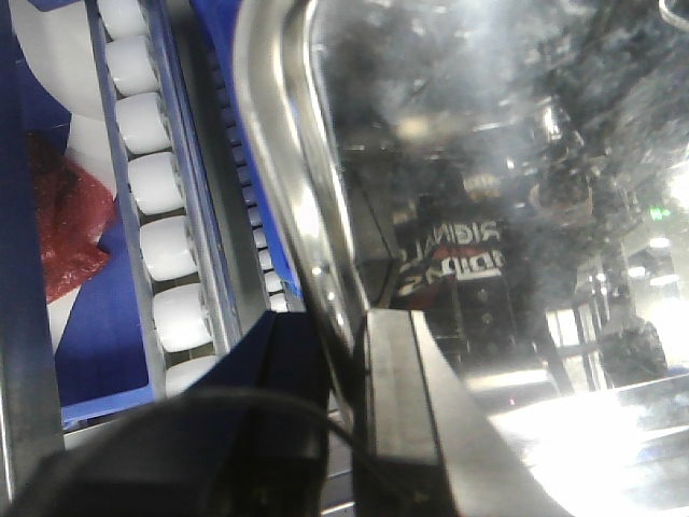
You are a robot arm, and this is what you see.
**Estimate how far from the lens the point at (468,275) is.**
0.151 meters

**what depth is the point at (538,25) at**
0.128 meters

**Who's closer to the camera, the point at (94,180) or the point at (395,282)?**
the point at (395,282)

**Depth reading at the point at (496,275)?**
0.150 meters

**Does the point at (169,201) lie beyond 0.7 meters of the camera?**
no

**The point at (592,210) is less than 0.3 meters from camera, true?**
yes

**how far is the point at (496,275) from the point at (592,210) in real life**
0.032 meters

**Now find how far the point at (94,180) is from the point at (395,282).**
0.710 meters

